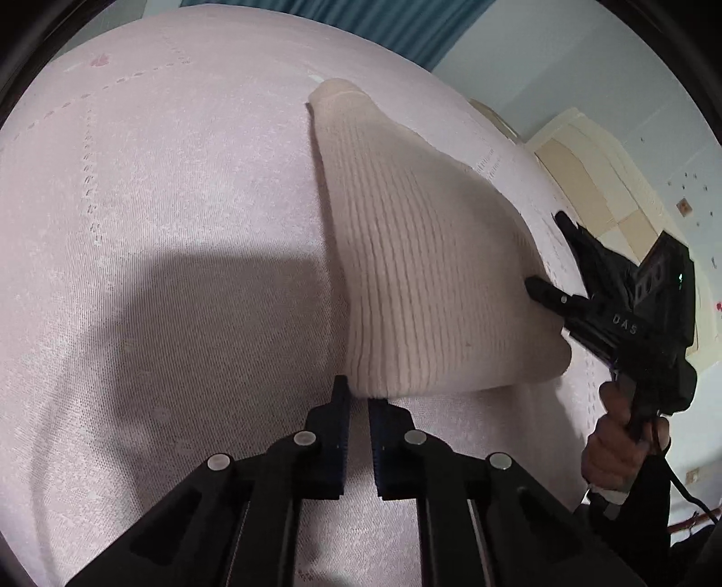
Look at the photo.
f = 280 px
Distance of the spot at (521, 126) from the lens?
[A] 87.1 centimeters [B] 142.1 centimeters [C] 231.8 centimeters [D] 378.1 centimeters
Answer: B
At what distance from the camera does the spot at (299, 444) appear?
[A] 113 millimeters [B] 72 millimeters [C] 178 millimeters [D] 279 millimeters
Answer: B
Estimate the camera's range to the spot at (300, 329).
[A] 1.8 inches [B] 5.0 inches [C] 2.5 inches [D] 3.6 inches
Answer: B
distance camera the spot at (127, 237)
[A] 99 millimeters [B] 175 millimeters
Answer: A
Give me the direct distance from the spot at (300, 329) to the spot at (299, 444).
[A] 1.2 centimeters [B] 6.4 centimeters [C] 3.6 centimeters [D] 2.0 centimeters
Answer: B
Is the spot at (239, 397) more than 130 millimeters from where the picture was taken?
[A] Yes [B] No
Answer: B
